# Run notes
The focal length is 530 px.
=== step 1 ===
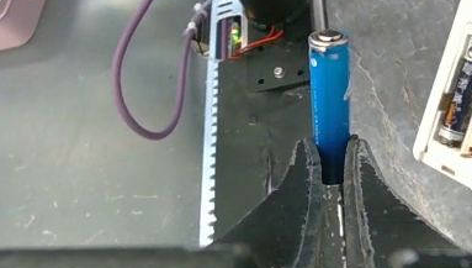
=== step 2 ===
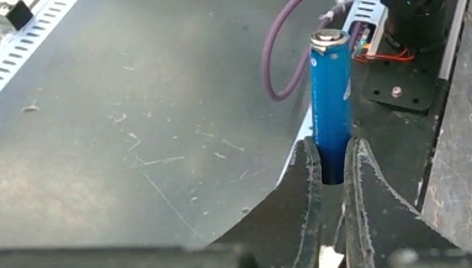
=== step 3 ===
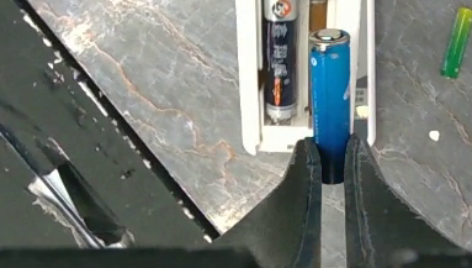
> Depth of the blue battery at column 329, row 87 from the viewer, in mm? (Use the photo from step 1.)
129
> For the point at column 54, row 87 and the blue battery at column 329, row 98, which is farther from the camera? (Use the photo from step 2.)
point at column 54, row 87
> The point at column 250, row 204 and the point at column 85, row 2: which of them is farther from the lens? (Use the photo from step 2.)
point at column 85, row 2
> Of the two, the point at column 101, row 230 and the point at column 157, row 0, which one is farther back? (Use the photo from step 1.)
point at column 157, row 0
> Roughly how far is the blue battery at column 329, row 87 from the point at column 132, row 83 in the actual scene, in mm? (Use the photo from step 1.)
497
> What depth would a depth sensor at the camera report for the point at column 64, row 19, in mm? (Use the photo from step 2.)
690
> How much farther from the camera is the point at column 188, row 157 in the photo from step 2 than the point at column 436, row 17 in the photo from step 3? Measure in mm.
235
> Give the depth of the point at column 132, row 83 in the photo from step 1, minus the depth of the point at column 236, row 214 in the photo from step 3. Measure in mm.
248
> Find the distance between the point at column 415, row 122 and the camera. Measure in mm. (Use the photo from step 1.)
443
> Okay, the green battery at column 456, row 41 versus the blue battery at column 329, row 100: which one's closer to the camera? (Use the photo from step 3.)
blue battery
